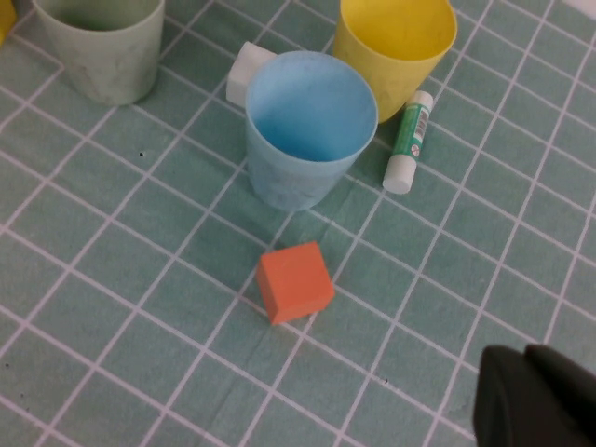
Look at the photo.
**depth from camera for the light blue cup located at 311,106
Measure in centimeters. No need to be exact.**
Its depth is about 37 centimeters.

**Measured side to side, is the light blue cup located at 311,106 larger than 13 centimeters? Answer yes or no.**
no

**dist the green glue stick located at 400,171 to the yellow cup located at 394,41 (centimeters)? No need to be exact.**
Approximately 10 centimeters.

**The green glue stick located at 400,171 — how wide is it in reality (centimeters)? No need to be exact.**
Approximately 2 centimeters.

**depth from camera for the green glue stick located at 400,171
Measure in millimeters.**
Depth: 403 millimeters.

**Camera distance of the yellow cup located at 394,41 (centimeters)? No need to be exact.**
Roughly 42 centimeters from the viewpoint.

